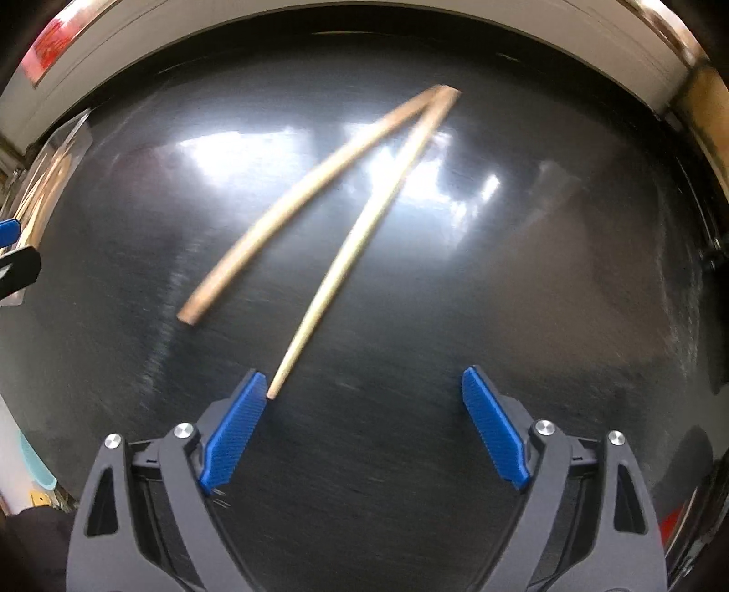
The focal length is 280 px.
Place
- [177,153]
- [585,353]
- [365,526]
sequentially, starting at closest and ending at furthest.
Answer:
[365,526], [585,353], [177,153]

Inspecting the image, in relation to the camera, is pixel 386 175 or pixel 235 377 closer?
pixel 235 377

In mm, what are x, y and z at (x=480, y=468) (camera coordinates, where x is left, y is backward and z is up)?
(-53, -107, -80)

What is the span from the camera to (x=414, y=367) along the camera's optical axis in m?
0.120

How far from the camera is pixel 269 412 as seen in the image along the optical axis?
0.372ft

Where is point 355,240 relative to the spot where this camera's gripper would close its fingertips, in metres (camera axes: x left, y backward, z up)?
(0.007, -0.003, 0.065)

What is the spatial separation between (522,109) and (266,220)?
8.94 inches

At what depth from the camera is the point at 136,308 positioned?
0.125m

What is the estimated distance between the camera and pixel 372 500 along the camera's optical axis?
0.103 meters

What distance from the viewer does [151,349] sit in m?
0.119

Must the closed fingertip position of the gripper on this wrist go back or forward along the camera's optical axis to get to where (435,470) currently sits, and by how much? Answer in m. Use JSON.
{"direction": "back", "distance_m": 0.022}

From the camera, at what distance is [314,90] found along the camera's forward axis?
0.560 feet

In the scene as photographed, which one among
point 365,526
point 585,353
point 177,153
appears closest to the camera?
point 365,526

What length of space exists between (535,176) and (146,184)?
11.05 inches

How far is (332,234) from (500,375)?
0.106 metres

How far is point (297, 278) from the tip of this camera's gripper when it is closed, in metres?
0.057

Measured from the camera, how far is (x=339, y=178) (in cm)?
14.5

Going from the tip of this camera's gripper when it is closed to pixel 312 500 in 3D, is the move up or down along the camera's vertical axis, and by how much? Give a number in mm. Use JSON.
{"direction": "down", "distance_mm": 56}

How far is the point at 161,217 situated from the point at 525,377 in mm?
232

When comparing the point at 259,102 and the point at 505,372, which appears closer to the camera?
the point at 505,372

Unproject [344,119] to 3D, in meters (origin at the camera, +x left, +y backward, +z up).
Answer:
(0.015, -0.159, 0.121)

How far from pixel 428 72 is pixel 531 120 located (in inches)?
3.85

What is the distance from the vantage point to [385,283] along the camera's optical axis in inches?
5.09

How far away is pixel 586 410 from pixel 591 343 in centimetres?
3.9

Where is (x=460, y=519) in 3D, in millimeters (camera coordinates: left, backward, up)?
(-45, -99, -107)

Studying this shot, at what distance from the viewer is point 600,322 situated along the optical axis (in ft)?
0.409

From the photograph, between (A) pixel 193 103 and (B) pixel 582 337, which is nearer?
(B) pixel 582 337
